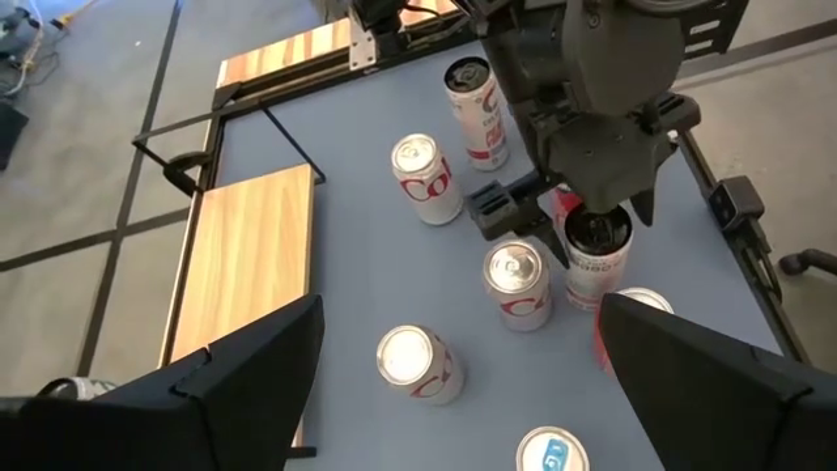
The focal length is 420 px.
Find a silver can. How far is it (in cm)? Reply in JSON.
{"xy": [515, 267], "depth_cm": 40.3}
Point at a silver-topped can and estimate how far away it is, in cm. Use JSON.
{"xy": [551, 450], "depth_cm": 30.7}
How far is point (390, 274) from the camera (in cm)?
58.0
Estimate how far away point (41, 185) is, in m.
2.281
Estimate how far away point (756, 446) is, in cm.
6.2
